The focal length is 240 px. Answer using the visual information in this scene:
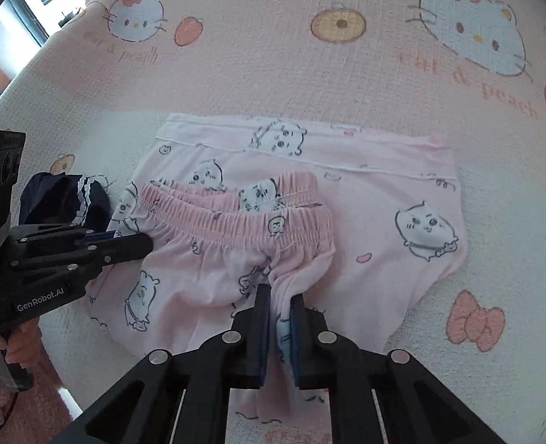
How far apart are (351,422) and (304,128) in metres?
0.188

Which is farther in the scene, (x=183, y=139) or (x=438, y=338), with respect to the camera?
(x=183, y=139)

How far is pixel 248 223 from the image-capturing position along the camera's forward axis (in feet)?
0.433

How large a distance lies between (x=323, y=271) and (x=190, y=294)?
0.267 ft

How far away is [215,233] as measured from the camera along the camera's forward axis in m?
0.140

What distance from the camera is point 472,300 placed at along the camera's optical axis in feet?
0.370

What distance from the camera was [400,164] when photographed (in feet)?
0.483

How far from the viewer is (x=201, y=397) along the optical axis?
4.9cm

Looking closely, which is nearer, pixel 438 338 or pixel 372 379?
pixel 372 379

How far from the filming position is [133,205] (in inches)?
6.92

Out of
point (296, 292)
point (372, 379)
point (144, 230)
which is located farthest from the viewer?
point (144, 230)

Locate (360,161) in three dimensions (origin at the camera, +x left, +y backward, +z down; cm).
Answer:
(-6.0, -15.5, -4.3)

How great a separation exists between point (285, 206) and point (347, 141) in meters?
0.079

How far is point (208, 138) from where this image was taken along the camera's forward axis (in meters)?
0.199

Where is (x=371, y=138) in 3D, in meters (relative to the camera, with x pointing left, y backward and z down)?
(-0.074, -0.162, -0.064)

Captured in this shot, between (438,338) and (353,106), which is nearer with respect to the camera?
(438,338)

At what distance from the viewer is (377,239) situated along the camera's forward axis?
128 mm

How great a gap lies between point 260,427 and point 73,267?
0.532 feet

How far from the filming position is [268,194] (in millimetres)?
140

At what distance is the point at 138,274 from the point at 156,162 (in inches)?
4.18

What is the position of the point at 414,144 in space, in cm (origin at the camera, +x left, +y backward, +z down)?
(-10.7, -15.1, -6.1)

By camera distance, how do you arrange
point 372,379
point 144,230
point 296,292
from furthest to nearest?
point 144,230 → point 296,292 → point 372,379

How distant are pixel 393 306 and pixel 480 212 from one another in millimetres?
112
